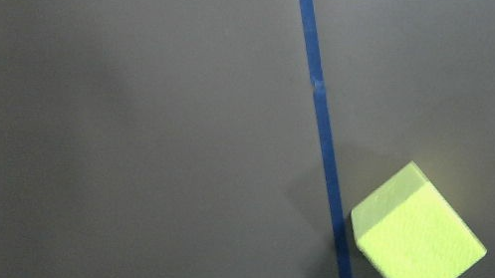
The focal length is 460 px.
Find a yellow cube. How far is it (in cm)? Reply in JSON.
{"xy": [410, 233], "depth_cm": 29.2}
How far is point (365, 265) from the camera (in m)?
0.357
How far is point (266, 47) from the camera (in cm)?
34.6
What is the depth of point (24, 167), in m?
0.357
